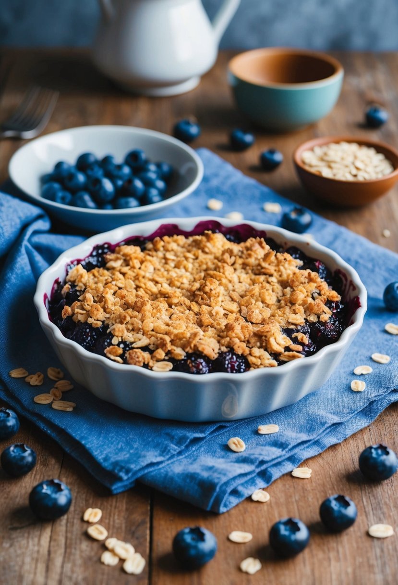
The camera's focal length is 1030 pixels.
Work out how long the blueberry filling is. Use cm.
That's around 16.0 cm.
What's the real length of the bowl of blueberries at (105, 175), longest dimension (cm)?
It's about 13.0 cm long.
The ceramic bowl with teal exterior at (285, 86) less wide than 6.1 cm? Write 1 for yes and 0 for no.
0
need width of the blueberry at (194, 547)
Use cm.
Around 1.9 cm across.
Which object, the bowl of blueberries at (105, 175) or the blueberry at (194, 547), has more distance to the camera?
The farther one is the bowl of blueberries.
If I drew a straight line from the ceramic bowl with teal exterior at (285, 86) to the blueberry filling at (198, 360), how long would it be (cm)?
Just about 32.3 cm.
